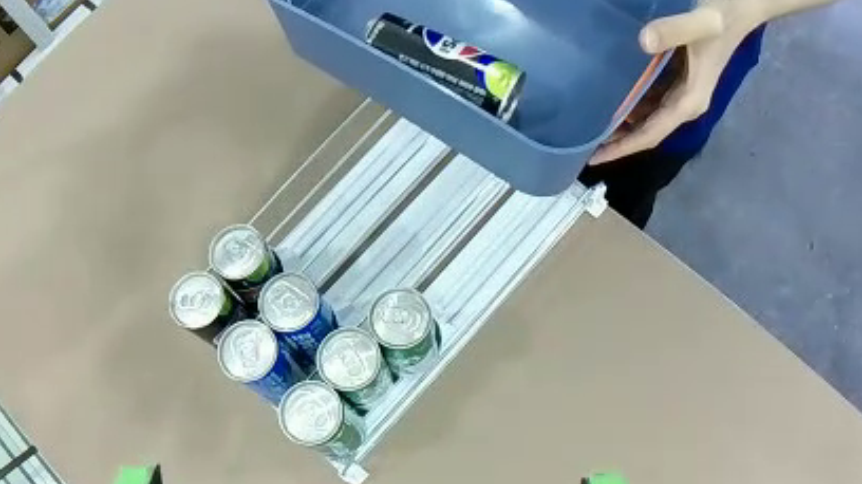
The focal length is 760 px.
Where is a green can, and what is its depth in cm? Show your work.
Location: (404, 322)
Opposite edges: (378, 344), (431, 317)
Apparent size = √((431 − 378)² + (344 − 317)²) = 59 px
True size ≈ 4.7 cm
Depth = focal length × true size / apparent size = 760 × 4.7 / 59 = 60.5 cm
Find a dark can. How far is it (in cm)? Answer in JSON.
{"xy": [459, 66], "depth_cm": 50.8}
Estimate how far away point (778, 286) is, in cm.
157.6
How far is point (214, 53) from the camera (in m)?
0.891
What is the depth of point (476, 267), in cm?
75.1
